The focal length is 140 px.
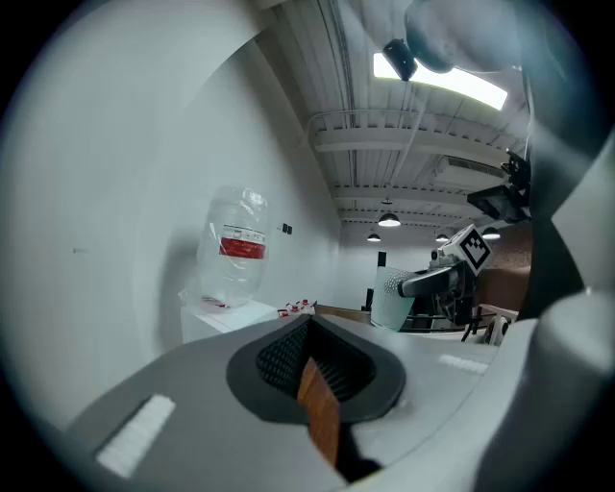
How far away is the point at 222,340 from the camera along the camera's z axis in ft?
0.203

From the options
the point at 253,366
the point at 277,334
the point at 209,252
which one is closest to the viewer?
the point at 253,366

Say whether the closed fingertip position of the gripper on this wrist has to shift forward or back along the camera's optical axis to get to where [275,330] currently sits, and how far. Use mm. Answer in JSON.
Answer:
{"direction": "back", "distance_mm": 30}

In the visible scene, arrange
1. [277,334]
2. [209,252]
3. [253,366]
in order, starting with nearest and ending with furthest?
1. [253,366]
2. [277,334]
3. [209,252]

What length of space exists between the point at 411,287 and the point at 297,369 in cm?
17.7

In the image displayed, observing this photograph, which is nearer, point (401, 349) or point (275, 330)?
point (401, 349)

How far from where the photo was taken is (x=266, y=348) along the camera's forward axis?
62 millimetres

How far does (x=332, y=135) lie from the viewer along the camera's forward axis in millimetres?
1819

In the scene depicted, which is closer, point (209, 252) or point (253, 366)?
point (253, 366)

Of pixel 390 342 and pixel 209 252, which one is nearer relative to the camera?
pixel 390 342

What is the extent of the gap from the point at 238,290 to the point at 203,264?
15.8 centimetres

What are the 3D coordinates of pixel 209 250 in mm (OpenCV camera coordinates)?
(-348, 25, 450)

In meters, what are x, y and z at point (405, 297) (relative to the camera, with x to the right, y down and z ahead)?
(0.138, 0.077, 0.176)

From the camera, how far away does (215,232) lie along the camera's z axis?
1.496 feet

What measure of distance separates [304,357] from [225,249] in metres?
0.473

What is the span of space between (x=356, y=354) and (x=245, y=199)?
0.577m

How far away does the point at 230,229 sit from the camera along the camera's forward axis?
470mm

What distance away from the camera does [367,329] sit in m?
0.080

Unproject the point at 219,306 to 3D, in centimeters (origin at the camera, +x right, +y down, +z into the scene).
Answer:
(-32.0, 22.7, 45.1)

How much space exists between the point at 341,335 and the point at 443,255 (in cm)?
26.6

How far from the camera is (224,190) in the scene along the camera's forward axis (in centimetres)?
48.8

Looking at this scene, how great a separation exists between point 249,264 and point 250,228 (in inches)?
5.50

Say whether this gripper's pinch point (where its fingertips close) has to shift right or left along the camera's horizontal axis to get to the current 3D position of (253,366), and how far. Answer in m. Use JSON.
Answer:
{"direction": "left", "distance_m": 0.031}

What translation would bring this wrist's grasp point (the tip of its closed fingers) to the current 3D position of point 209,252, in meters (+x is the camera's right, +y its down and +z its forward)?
(-0.352, -0.021, 0.340)

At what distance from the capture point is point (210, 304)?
0.440 metres

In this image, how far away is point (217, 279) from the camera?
0.446m

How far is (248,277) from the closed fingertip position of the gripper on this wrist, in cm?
48.2
